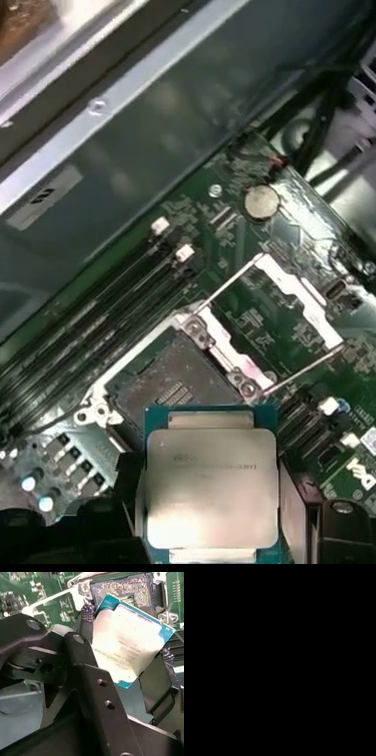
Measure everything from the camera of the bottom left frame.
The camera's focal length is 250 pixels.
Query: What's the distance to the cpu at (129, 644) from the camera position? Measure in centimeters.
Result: about 14.5cm
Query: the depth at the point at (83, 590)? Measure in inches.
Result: about 9.5in
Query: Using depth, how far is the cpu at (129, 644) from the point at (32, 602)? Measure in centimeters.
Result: about 15.1cm
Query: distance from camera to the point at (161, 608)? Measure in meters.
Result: about 0.252m
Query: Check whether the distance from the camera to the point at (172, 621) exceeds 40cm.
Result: no
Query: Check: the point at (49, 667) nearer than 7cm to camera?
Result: no
